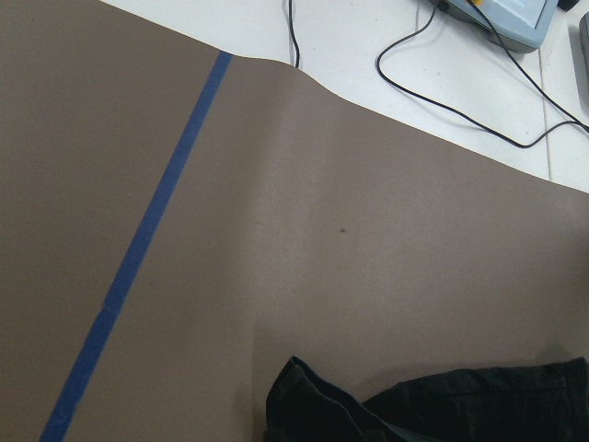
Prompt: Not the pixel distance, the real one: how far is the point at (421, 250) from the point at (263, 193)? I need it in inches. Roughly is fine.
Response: 5 in.

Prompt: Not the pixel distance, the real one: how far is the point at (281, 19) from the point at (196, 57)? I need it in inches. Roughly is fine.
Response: 9 in.

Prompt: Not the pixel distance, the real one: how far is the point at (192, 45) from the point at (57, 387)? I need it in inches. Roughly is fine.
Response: 10 in.

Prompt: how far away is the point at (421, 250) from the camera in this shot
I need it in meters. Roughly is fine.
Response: 0.31 m.

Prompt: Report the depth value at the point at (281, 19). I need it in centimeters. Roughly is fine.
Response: 52 cm.

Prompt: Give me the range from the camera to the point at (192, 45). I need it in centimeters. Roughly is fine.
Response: 33 cm.

